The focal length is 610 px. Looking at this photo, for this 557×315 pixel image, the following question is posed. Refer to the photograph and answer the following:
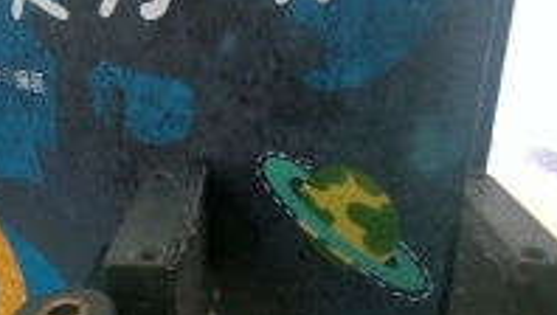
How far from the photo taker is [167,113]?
0.102 meters

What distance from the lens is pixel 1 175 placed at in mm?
143

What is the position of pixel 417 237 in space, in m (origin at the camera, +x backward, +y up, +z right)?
(-0.087, -0.011, 0.020)

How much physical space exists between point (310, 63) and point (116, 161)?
47mm

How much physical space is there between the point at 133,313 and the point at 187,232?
14 millimetres

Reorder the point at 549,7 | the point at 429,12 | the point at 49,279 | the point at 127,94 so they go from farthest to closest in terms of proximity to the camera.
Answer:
the point at 549,7
the point at 49,279
the point at 127,94
the point at 429,12

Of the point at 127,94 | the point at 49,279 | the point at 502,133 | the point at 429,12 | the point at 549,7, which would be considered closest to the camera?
the point at 429,12

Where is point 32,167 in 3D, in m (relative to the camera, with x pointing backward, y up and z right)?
(-0.134, -0.002, -0.054)

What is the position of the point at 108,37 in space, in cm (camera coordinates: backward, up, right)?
(-10.5, 2.1, -2.9)

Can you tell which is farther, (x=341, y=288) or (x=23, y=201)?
(x=23, y=201)

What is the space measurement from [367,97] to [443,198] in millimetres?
17

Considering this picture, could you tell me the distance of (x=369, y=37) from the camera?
83mm

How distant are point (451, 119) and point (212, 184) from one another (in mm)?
40

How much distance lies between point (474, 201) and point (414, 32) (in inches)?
0.95

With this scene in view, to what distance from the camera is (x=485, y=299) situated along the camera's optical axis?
0.253ft

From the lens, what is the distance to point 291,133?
92 millimetres

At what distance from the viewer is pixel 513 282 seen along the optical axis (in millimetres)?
72

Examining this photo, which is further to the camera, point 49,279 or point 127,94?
point 49,279

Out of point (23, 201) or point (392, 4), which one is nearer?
point (392, 4)

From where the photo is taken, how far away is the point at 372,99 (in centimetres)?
8.5

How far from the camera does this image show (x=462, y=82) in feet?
0.260

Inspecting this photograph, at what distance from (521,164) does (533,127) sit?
0.365ft

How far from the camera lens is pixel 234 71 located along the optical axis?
9.3 centimetres
